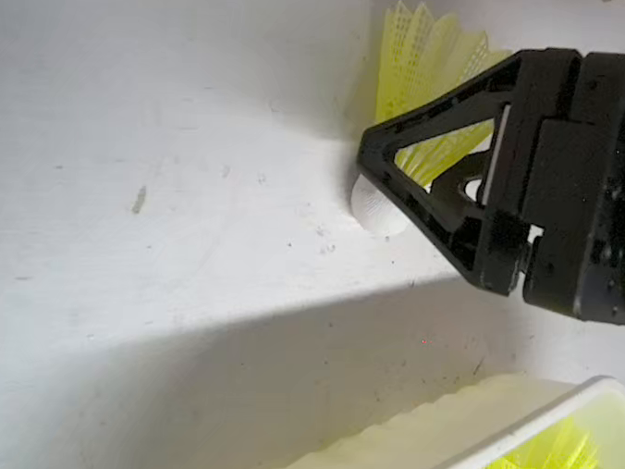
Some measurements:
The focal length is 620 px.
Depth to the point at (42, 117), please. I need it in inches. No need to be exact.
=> 7 inches
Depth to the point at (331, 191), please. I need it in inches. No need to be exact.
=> 9 inches
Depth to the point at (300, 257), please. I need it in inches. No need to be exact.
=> 9 inches
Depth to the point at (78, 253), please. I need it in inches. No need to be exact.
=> 7 inches
